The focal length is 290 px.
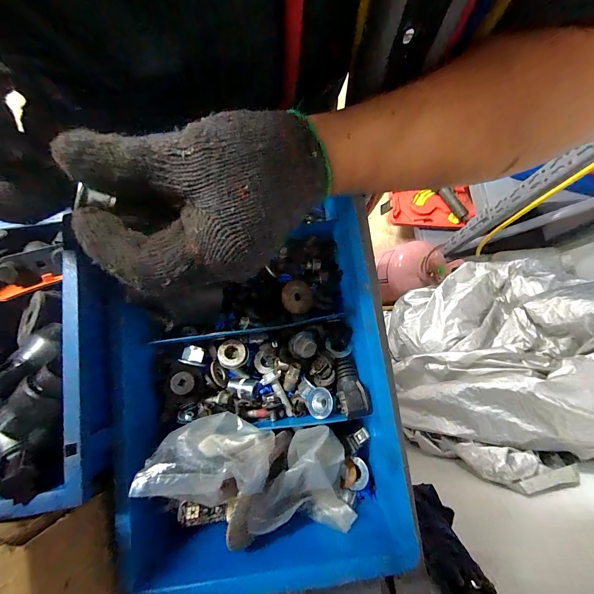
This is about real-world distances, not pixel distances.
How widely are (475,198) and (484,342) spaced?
430 millimetres

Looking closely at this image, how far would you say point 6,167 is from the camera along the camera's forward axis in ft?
0.465

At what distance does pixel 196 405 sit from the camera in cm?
25.5

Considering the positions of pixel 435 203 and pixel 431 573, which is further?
pixel 435 203

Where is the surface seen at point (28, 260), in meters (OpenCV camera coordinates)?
(-0.249, -0.034, 0.272)

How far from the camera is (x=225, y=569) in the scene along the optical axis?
0.217m

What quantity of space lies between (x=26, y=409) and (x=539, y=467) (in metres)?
0.832

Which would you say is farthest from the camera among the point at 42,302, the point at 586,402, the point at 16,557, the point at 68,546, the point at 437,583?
the point at 586,402

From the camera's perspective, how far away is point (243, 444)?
0.218 meters

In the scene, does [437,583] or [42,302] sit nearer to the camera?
[42,302]

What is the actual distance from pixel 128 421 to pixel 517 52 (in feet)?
1.146

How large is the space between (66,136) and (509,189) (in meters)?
0.908

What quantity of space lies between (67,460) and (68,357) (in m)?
0.062

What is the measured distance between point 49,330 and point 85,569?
6.41 inches

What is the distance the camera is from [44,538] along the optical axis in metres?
0.163

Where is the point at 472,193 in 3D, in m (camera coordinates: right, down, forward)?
(0.532, -0.313, 0.890)

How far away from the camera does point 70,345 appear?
0.633 ft

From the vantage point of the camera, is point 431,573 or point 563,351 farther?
point 563,351

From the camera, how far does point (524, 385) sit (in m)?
0.620

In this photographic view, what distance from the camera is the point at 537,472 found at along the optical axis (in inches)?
23.26

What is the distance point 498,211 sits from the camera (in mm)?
786

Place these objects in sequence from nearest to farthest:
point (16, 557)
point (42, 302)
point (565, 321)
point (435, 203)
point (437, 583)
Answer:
point (16, 557)
point (42, 302)
point (437, 583)
point (565, 321)
point (435, 203)

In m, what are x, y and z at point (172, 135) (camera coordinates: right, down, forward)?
(-0.061, -0.079, 0.144)
